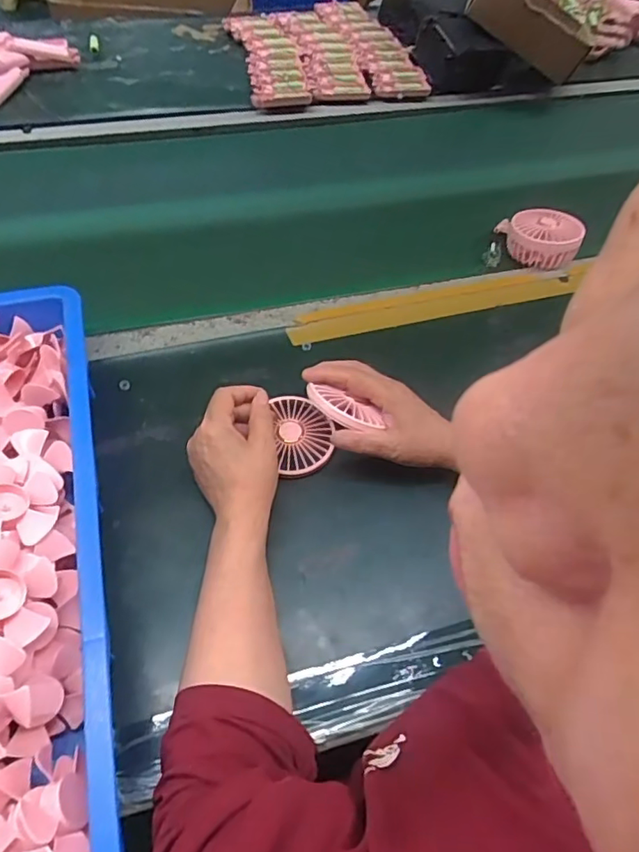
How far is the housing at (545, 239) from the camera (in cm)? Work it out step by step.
Edges: (493, 231), (586, 231)
Actual size ≈ 11.8 cm
Size in pixels = 586 - 493 = 93 px
Focal length ≈ 550 px
Depth = focal length × actual size / size in pixels = 550 × 11.8 / 93 = 69.8 cm
